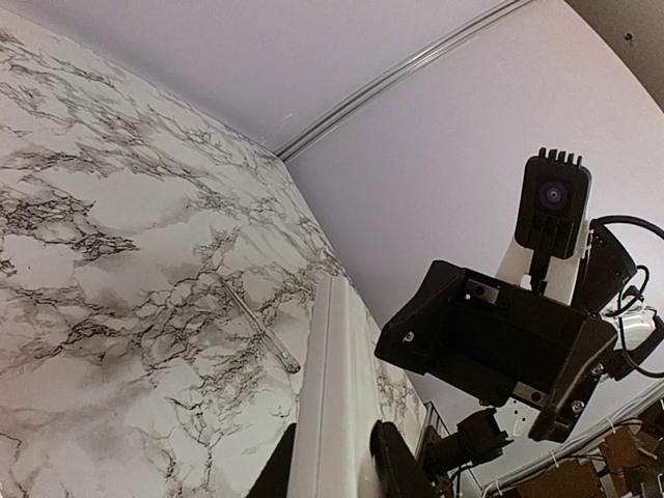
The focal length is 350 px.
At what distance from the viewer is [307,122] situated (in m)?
0.84

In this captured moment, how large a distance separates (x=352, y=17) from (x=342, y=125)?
314 millimetres

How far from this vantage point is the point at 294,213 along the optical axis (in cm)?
70.9

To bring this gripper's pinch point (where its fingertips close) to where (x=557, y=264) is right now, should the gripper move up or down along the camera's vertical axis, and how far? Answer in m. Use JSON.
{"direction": "up", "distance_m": 0.049}

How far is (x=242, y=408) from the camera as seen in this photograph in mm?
274

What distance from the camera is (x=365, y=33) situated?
65.1 centimetres

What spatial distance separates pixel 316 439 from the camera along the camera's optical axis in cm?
6.8

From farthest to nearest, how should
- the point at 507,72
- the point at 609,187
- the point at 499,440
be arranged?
the point at 507,72
the point at 609,187
the point at 499,440

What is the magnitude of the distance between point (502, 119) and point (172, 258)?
0.78 meters

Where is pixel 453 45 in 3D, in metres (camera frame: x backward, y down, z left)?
(-0.780, -0.561, -0.306)

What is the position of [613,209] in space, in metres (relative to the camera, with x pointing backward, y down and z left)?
(-0.638, -0.111, -0.641)

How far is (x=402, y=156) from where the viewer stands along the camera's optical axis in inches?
32.12

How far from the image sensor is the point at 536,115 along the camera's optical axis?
0.71 meters

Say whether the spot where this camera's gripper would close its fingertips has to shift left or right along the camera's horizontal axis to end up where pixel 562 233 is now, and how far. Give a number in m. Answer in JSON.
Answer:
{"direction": "right", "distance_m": 0.115}

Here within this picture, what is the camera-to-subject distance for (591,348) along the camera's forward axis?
0.406 ft

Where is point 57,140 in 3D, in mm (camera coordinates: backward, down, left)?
(-233, -104, 252)

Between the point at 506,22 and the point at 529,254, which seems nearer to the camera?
the point at 529,254

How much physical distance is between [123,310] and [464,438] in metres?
0.54

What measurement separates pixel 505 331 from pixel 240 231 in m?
0.37

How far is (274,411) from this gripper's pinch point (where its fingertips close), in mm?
241

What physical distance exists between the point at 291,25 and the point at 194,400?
61.0cm

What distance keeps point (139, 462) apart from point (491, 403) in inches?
8.33

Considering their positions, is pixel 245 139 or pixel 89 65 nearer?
pixel 89 65

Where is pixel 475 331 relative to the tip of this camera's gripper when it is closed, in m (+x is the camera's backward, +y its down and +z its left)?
(-0.095, -0.010, -0.078)

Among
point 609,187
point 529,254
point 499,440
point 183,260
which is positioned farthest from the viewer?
point 609,187

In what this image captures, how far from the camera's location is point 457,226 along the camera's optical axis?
0.76 m

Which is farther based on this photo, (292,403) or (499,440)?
(499,440)
